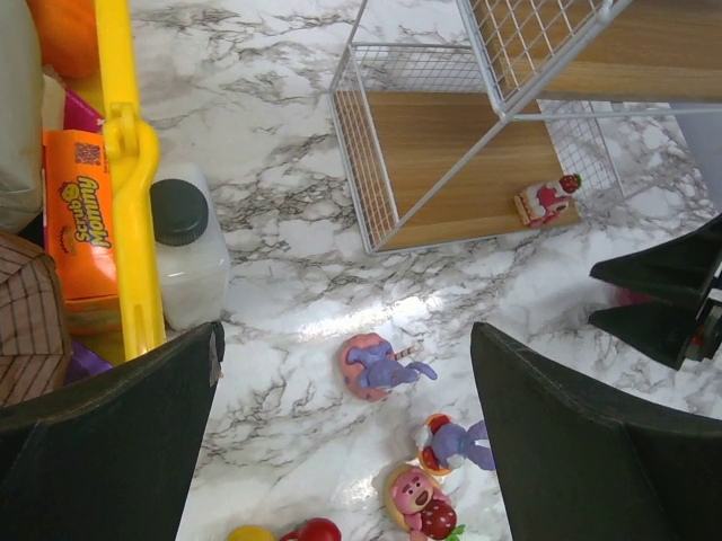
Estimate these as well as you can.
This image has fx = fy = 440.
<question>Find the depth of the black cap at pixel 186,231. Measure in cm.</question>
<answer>24.0 cm</answer>
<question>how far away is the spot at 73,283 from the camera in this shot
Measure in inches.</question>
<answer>9.9 in</answer>
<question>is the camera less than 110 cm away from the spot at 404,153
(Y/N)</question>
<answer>Y</answer>
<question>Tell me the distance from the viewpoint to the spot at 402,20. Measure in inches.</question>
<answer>22.7 in</answer>
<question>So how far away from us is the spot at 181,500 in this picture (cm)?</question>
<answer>11.7 cm</answer>
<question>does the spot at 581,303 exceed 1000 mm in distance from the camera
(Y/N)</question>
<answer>N</answer>
